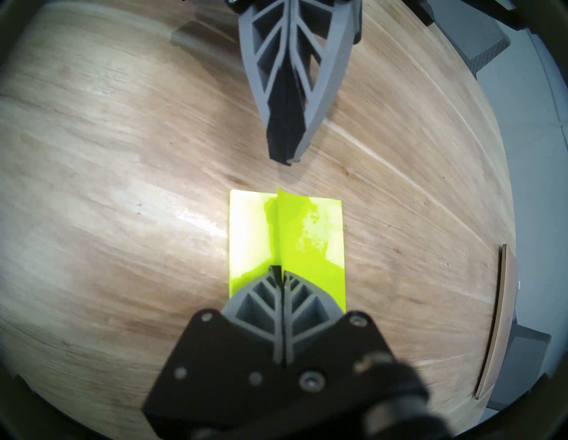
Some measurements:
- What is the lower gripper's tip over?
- The lower gripper's tip is over a bright yellow-green square.
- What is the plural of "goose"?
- Geese
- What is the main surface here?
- It is a wooden surface with a curved edge and visible grain.
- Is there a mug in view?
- No, there isn't.
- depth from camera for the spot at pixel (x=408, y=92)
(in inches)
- About 8.9 in
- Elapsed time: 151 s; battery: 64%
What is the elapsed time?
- 151 s
